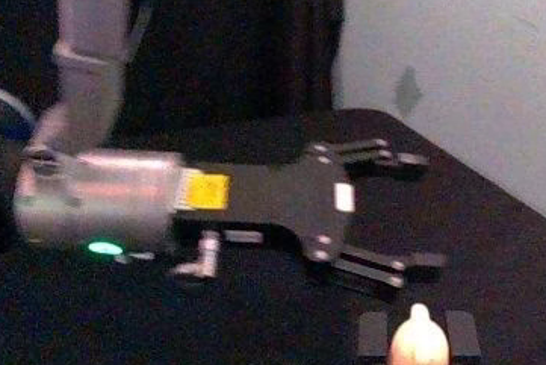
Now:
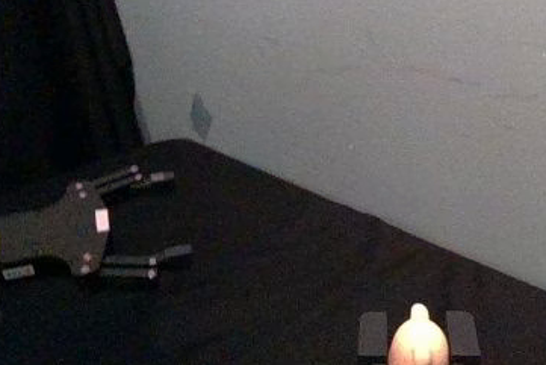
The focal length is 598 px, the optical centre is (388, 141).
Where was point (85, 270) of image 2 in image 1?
[321, 256]
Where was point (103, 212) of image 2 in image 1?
[346, 188]
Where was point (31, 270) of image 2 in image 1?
[258, 238]
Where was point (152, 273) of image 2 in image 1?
[396, 280]
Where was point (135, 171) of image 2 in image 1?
[382, 146]
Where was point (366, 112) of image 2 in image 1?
out of view
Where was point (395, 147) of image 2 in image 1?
out of view
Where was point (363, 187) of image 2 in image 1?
out of view
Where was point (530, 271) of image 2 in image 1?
out of view
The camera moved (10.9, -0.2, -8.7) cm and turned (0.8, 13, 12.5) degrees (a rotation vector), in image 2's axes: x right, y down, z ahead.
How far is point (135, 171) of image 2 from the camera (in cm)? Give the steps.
Match in image 1: (382, 146)
Lens distortion: small
Corrected for the turn = (382, 146) rotated by (-0.8, -13, -12.5) degrees = (247, 171)
Disparity in x = 247 - 135 = 112 px
Pixels from centre = 247 - 388 = -141 px
Depth = (focal length * move right - pixels from centre * move ahead) / disparity = (598 * 10.9 - (-141) * (-8.7)) / 112 = (6518.2 - 1226.7) / 112 = 5291.5 / 112 = 47.2 cm
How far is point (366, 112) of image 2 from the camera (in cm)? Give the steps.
Match in image 1: out of view, so can't triangulate
Depth ≈ 61.6 cm
